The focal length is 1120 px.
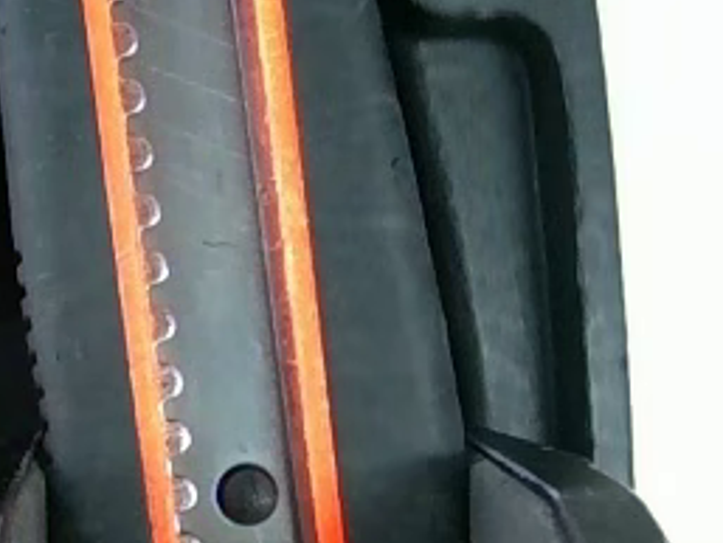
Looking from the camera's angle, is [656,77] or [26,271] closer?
[26,271]

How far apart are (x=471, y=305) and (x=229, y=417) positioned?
0.079 ft

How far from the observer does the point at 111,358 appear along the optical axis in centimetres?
9.0

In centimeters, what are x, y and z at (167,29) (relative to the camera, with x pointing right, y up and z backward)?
(-1.7, 2.0, -9.5)

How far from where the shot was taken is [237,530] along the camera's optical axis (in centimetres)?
9.8

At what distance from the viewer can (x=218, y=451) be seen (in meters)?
0.10

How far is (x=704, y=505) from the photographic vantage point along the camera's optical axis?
13.3cm

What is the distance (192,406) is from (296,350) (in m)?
0.01

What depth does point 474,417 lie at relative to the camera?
10.0cm

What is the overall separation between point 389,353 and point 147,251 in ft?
0.07

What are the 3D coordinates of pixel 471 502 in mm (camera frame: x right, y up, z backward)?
(10, -21, -101)

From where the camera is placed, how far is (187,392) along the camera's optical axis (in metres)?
0.09

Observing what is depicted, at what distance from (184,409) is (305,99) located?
0.03 m

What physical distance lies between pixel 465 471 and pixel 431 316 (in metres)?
0.01

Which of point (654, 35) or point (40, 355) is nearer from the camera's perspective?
point (40, 355)

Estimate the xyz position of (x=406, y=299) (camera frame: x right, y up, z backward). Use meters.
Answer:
(0.003, -0.003, -0.095)

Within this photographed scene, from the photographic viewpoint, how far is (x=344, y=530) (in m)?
0.10

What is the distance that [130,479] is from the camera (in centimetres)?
9.5

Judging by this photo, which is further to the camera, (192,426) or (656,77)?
(656,77)

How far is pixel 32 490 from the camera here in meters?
0.09

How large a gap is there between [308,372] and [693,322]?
2.33 inches
